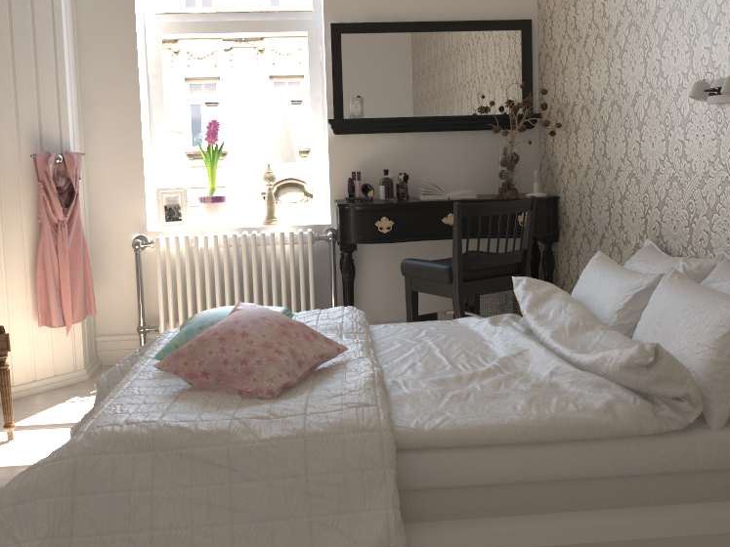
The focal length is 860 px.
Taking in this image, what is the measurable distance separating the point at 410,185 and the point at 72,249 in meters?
1.73

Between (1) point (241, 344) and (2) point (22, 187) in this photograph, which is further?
(2) point (22, 187)

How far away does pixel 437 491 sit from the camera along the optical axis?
1.93m

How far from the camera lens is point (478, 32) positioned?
14.6ft

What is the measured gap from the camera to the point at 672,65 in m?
2.89

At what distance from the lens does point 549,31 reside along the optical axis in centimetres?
426

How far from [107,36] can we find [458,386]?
2997 millimetres

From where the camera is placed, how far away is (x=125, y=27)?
14.1 feet

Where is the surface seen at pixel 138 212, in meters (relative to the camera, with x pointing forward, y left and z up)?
(4.45, 1.17, 0.32)

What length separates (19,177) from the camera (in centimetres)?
393

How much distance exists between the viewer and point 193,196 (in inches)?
186

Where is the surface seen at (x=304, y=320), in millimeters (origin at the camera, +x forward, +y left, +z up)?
(2827, 197, -153)

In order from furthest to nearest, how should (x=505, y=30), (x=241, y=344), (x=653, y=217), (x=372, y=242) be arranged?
(x=505, y=30)
(x=372, y=242)
(x=653, y=217)
(x=241, y=344)

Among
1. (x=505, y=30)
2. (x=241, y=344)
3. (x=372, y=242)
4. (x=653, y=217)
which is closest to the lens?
(x=241, y=344)

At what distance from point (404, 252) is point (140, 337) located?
143 centimetres

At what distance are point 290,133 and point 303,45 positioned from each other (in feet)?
1.80

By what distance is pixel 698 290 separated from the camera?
87.6 inches

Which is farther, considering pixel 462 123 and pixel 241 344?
pixel 462 123

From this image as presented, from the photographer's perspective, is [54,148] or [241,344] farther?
[54,148]

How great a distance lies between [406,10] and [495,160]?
0.92 metres

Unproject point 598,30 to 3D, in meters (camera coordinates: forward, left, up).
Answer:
(3.58, -0.99, 1.03)

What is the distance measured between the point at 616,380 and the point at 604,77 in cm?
188

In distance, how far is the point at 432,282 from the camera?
3738 mm
